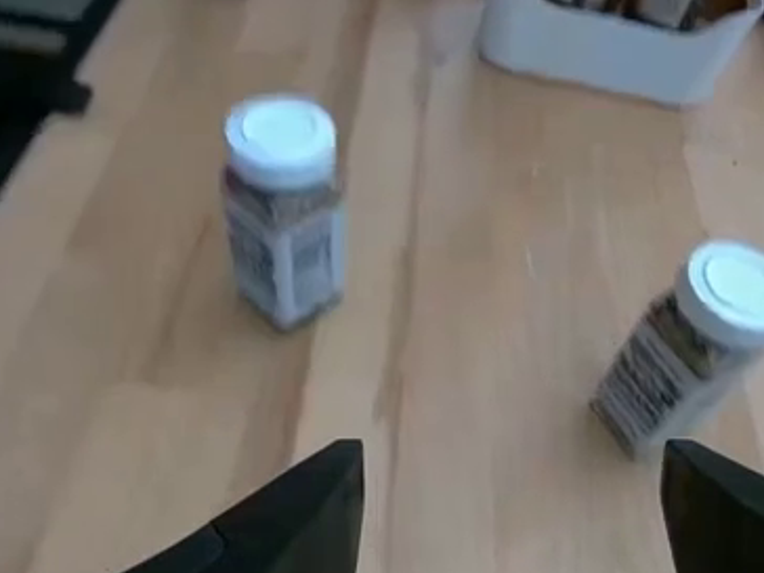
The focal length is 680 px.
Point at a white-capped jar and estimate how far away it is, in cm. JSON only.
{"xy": [712, 324], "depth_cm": 26.1}
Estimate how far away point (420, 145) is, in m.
0.449
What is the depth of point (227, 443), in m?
0.309
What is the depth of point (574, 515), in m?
0.315
